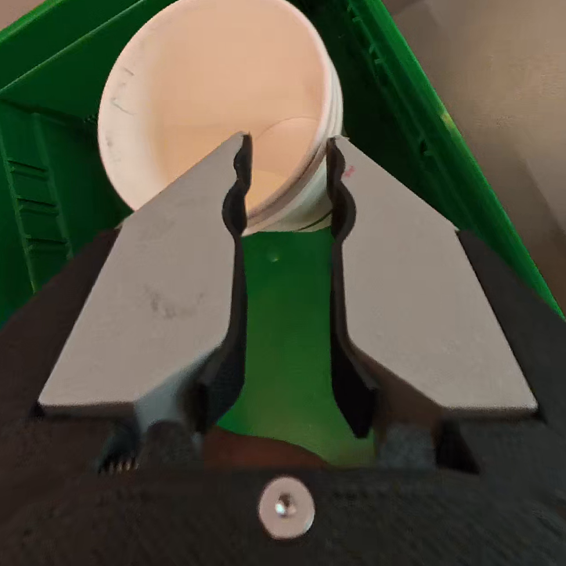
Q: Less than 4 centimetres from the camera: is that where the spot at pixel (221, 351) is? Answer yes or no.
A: No
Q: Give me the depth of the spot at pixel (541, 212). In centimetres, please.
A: About 23.6 centimetres
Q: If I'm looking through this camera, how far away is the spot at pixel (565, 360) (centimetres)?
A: About 7.3 centimetres
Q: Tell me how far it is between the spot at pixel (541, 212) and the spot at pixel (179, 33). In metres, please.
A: About 0.197 metres
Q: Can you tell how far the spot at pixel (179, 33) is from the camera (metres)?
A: About 0.157 metres
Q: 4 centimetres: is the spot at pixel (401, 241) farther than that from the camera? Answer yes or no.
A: Yes
